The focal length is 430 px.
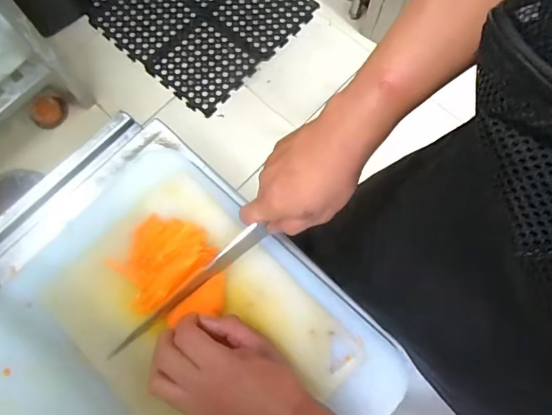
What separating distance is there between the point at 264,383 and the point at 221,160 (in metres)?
1.132

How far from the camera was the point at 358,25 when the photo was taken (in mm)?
1626

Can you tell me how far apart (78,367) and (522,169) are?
1.466 ft

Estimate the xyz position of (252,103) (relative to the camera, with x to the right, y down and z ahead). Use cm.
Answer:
(-8.5, -36.9, 154.2)

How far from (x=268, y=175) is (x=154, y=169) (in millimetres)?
179

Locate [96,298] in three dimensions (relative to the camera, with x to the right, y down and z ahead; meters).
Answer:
(-0.194, 0.098, 0.471)

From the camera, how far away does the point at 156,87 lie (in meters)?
1.576

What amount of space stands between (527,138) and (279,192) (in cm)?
24.2

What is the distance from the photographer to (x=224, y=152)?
1.471 metres

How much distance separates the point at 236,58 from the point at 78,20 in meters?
0.634

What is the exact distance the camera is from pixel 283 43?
1595 millimetres

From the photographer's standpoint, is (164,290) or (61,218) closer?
(164,290)

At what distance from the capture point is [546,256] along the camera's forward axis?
0.173 m

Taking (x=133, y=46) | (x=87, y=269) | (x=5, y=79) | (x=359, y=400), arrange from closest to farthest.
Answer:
(x=359, y=400) → (x=87, y=269) → (x=5, y=79) → (x=133, y=46)

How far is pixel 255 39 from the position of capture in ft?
5.334

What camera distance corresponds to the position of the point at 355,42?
5.193ft

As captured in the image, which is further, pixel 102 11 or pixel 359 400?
pixel 102 11

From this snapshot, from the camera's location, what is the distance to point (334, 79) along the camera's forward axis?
60.11 inches

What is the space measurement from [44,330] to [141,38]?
1449 millimetres

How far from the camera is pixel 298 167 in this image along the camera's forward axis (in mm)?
391

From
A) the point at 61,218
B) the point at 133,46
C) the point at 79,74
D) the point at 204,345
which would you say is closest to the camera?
the point at 204,345

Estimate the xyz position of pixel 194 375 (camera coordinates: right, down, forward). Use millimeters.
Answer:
(-70, 143, 371)

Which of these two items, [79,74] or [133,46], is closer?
[79,74]
